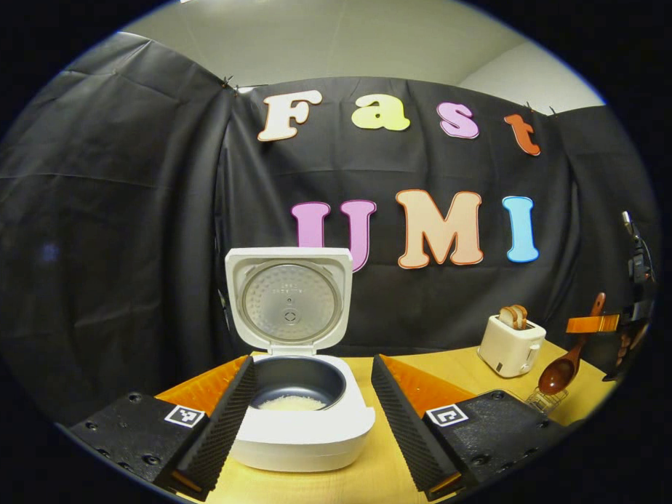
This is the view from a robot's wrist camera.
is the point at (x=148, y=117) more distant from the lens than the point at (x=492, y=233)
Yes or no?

No

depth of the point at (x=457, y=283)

About 29.7 in

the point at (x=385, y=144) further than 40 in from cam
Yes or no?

No

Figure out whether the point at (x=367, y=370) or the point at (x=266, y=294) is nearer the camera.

The point at (x=266, y=294)

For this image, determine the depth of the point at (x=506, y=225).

About 28.8 in

